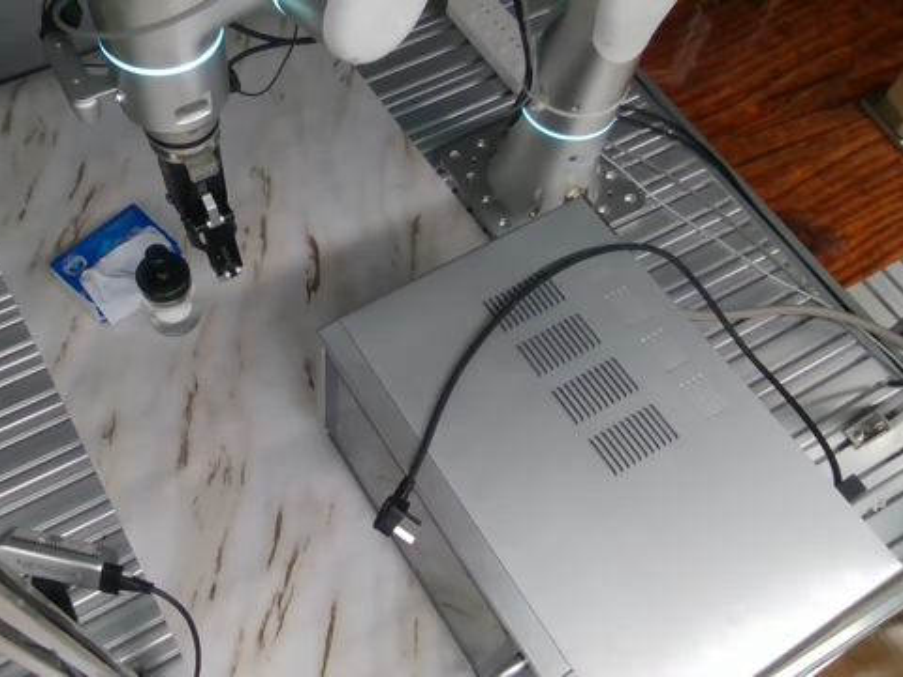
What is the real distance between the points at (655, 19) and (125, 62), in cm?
57.8
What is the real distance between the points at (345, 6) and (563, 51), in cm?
45.7
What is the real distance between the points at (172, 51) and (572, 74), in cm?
52.0
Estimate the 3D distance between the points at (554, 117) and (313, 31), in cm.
49.7
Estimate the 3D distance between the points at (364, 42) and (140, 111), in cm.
20.9
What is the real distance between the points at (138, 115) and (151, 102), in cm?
2.9
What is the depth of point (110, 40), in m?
0.66
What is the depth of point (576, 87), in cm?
100.6
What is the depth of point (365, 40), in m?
0.63
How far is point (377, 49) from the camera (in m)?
0.65
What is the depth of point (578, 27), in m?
0.94
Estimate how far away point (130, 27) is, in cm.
64.0
